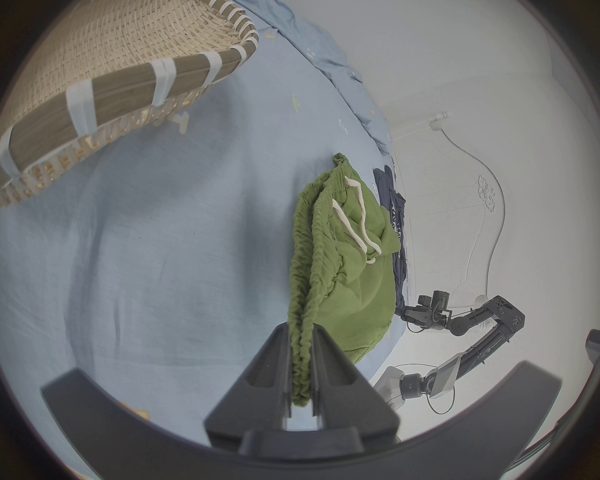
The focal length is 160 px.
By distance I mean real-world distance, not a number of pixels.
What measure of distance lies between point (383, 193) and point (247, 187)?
0.55m

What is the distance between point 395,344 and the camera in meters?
0.54

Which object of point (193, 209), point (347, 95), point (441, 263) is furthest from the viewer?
point (441, 263)

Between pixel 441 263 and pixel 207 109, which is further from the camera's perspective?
pixel 441 263

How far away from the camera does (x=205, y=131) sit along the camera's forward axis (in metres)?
0.12

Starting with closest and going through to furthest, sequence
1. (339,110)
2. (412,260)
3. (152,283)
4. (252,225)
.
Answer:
(152,283), (252,225), (339,110), (412,260)

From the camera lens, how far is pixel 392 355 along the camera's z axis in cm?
48.9

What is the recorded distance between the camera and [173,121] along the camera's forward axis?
9.6 centimetres

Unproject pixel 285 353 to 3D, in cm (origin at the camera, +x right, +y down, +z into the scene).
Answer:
(-0.6, 4.9, 6.1)

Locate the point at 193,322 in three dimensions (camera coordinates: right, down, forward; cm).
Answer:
(-7.9, 6.1, 9.9)

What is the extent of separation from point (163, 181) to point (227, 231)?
0.06 metres

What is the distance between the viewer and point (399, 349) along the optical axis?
56.3 centimetres

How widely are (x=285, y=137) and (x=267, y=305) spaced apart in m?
0.21

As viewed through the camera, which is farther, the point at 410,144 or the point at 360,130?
the point at 410,144

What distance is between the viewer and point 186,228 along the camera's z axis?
10.5 cm

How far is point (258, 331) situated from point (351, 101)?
0.74m

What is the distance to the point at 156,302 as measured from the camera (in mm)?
83

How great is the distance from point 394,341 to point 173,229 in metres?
0.75

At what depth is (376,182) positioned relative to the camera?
1.728 feet

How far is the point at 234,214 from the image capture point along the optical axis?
0.451ft

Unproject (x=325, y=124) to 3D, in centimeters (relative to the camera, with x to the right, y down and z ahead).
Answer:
(5.5, -25.1, 30.2)

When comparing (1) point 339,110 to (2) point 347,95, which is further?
(2) point 347,95

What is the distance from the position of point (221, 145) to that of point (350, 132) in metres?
0.44
